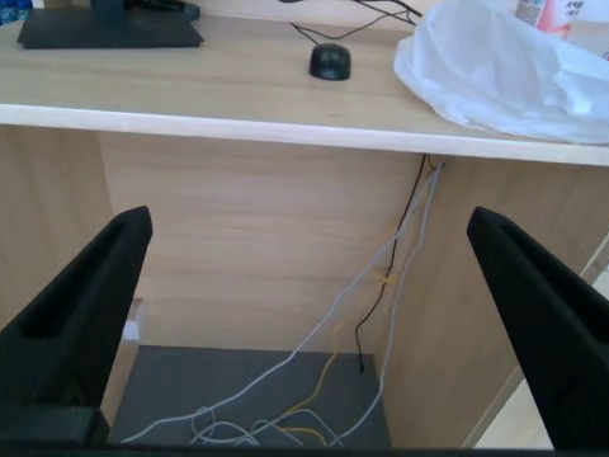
1. Where in the image do you see the bag, and how far from the camera (in mm)?
(x=537, y=70), 337 mm
2. Any black mouse in view? (yes/no)
Yes
3. So how far away from us is the point at (x=327, y=400) in this picture? Measure in mm.
About 1145 mm
